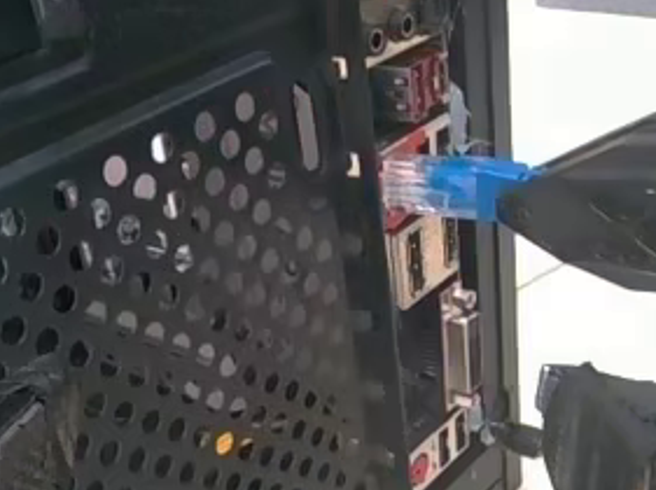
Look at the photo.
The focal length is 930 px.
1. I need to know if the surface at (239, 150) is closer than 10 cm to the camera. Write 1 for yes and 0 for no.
0
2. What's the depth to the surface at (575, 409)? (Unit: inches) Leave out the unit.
3.8
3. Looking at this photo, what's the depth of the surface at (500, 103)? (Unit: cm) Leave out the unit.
24.1
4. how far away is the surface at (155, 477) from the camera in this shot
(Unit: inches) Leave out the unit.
6.6
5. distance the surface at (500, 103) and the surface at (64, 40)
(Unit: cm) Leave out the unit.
13.3
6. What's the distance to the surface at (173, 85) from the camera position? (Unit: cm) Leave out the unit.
15.5
